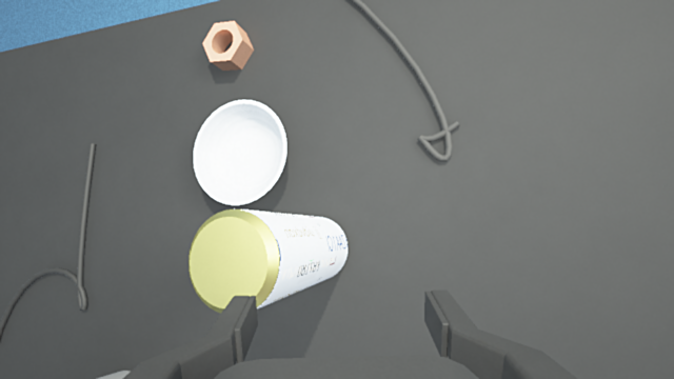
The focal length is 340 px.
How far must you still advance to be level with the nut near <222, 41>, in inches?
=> 8.9 inches
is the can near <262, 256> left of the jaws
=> Yes
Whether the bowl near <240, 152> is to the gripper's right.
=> No
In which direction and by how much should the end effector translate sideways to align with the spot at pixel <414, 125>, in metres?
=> Right 0.063 metres
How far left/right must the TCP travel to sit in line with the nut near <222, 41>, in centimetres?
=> Left 11.5 centimetres
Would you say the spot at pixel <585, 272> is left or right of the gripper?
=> Right
